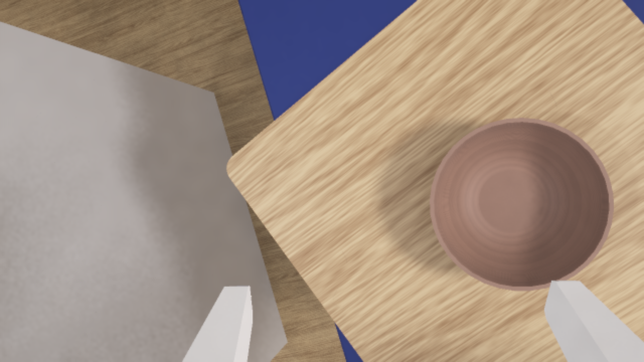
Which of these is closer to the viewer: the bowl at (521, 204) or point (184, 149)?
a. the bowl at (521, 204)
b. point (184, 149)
a
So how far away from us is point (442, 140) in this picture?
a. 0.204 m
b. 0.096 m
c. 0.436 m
c
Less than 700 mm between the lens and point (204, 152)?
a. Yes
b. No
b
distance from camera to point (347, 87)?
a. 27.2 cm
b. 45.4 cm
b
